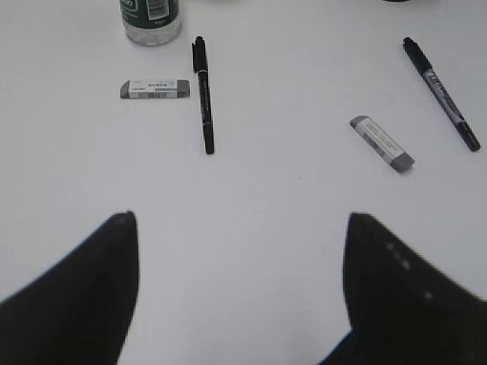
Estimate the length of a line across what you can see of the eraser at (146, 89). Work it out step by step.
True size ≈ 6.5 cm
Edges: (120, 89), (189, 89)
Size in the image = 189 - 120 = 69 px
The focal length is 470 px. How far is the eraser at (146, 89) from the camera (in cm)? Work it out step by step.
Distance from the camera = focal length * true size / size in the image = 470 * 6.5 / 69 = 44.3 cm
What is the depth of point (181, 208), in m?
0.379
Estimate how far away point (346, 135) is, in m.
0.429
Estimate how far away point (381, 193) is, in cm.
39.4
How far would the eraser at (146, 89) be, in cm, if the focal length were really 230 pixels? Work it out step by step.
Distance from the camera = focal length * true size / size in the image = 230 * 6.5 / 69 = 21.7 cm
